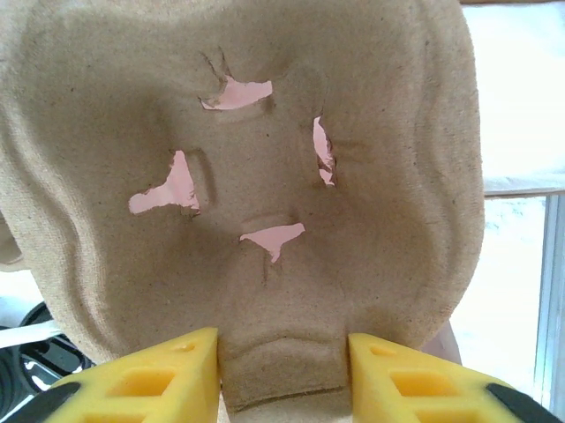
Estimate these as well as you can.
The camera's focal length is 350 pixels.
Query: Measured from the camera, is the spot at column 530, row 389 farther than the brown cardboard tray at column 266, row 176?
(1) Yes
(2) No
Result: 1
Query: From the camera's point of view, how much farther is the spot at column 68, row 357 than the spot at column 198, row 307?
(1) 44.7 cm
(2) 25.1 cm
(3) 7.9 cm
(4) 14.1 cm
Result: 4
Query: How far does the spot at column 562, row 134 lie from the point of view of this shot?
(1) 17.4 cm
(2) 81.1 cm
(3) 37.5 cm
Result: 3
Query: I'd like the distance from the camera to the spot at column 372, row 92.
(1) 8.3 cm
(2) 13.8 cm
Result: 1
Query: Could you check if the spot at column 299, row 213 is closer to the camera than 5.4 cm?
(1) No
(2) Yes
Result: 1
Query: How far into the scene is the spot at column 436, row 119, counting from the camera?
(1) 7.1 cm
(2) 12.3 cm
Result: 1
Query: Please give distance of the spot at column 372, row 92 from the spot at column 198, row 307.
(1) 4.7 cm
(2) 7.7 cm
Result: 2
